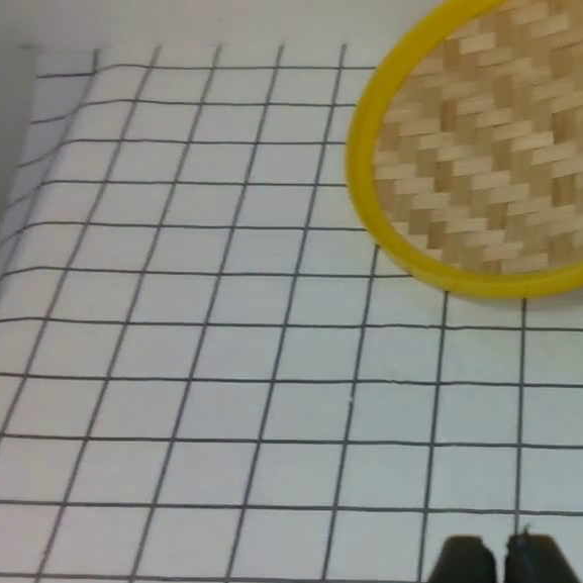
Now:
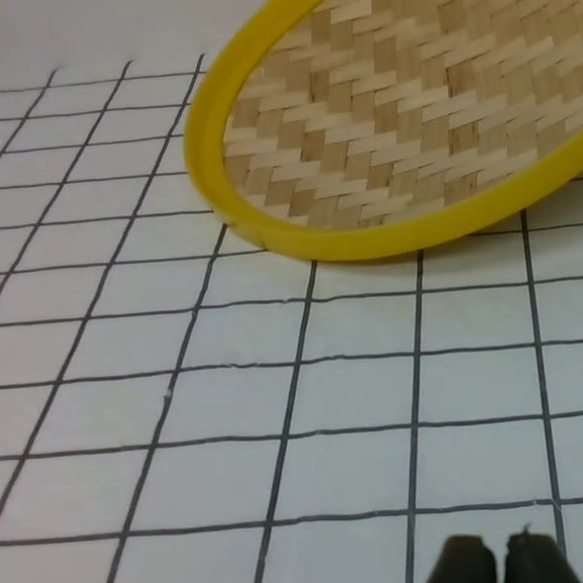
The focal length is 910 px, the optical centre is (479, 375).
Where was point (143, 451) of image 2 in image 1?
[339, 445]
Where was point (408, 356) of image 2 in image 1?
[515, 386]
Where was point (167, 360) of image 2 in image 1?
[347, 371]
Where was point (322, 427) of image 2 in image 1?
[457, 440]
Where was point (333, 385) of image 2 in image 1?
[464, 406]
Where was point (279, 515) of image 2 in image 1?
[432, 505]
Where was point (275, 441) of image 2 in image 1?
[425, 447]
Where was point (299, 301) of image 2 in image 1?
[437, 328]
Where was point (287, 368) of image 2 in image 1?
[431, 387]
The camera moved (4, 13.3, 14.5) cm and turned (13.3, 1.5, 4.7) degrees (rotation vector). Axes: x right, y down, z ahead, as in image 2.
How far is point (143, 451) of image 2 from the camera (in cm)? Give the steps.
In image 1: (339, 445)
Lens distortion: small
Without the rotation = (339, 445) rotated by (-13.3, -1.5, -4.7) degrees = (323, 679)
Shift in y = 679 − 451 = 228 px
Pixels from centre = 679 − 375 = 304 px
Depth = (focal length × move down − pixels from centre × move ahead) / shift = (910 × 13.3 − 304 × 14.5) / 228 = (12103 − 4408) / 228 = 7695 / 228 = 33.8 cm
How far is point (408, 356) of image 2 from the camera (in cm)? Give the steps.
In image 1: (515, 386)
Lens distortion: small
Without the rotation = (515, 386) rotated by (-13.3, -1.5, -4.7) degrees = (501, 599)
Shift in y = 599 − 356 = 243 px
Pixels from centre = 599 − 375 = 224 px
Depth = (focal length × move down − pixels from centre × move ahead) / shift = (910 × 13.3 − 224 × 14.5) / 243 = (12103 − 3248) / 243 = 8855 / 243 = 36.4 cm
